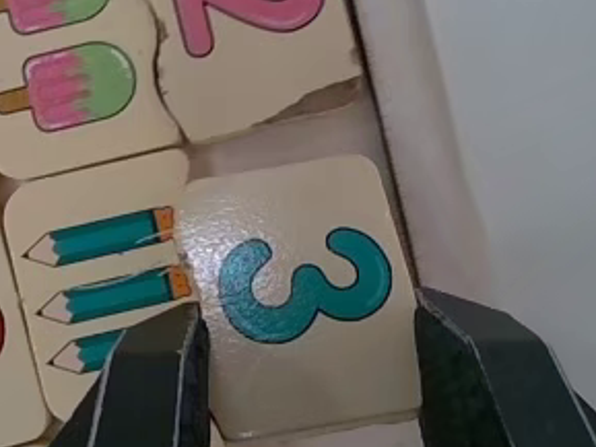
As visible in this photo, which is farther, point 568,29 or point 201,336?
point 568,29

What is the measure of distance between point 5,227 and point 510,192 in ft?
0.239

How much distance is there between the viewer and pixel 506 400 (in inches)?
2.90

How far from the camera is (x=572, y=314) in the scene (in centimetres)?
12.2

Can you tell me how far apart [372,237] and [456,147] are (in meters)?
0.026

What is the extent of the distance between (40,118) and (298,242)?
42 millimetres

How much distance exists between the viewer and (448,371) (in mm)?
87

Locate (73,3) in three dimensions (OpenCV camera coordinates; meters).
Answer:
(-0.032, -0.031, 0.113)

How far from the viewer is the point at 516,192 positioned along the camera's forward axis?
0.121m

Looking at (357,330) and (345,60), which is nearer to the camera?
(357,330)

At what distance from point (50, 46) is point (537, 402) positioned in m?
0.080

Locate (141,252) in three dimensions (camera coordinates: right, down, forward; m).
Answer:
(-0.022, 0.004, 0.113)

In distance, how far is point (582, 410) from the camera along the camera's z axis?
73mm

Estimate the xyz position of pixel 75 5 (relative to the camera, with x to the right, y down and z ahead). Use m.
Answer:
(-0.031, -0.031, 0.113)

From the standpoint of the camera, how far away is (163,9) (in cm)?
11.4

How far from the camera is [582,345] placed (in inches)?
4.79

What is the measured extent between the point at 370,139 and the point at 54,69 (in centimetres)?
4.6

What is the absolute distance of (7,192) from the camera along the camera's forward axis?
0.369 ft

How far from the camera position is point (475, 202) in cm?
12.0

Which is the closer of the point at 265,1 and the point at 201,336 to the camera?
the point at 201,336

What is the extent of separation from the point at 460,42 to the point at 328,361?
53 mm
